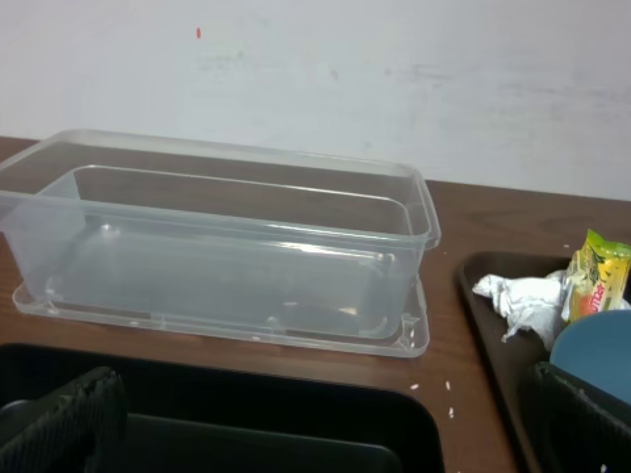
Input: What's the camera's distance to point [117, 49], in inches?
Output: 21.9
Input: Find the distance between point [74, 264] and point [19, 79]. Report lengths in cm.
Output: 42.2
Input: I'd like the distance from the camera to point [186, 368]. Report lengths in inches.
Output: 9.7
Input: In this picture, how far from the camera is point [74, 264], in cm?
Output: 32.0
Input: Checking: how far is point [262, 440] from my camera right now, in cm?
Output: 25.5
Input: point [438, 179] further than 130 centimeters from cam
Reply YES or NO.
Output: NO
